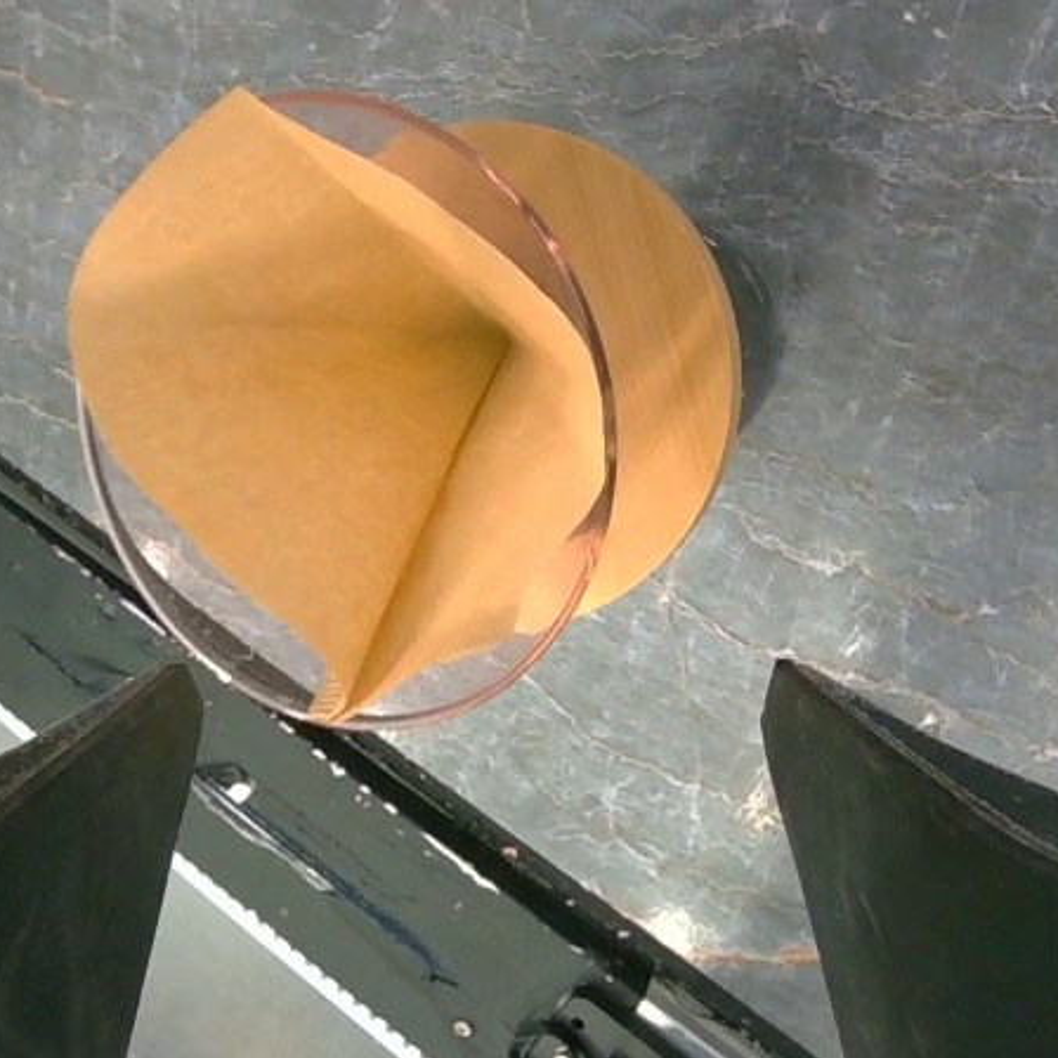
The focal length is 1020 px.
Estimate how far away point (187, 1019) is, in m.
0.585
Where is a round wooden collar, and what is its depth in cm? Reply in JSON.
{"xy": [631, 246], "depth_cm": 22.2}
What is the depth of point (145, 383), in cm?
19.7
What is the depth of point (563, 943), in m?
0.458
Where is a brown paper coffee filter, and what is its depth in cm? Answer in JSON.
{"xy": [331, 367], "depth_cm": 22.3}
